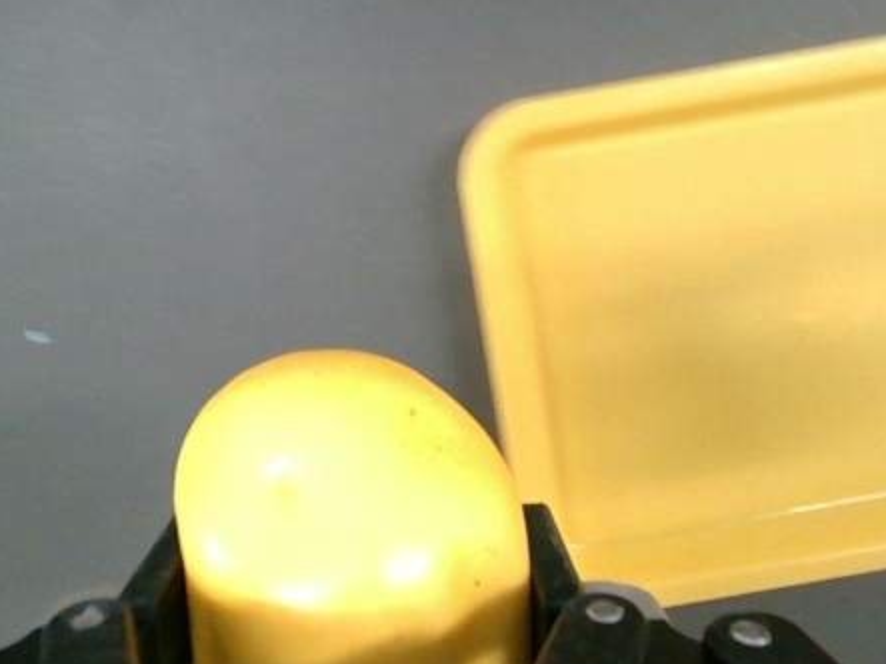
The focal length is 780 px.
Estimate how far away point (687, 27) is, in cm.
37.4
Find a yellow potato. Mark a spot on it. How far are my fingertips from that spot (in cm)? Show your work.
Where the fingertips would meet: at (367, 573), depth ≈ 16.4 cm
Yellow potato: at (351, 507), depth ≈ 12.5 cm
Ahead = object depth - fingertip depth = 12.5 - 16.4 = -3.9 cm
Right of the fingertips ≈ 0.0 cm
Down from the fingertips ≈ -2.6 cm
Straight-line distance = √(ahead² + right² + down²) = √((-3.9)² + 0.0² + (-2.6)²) = 4.7 cm
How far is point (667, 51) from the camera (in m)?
0.376
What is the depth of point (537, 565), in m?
0.135
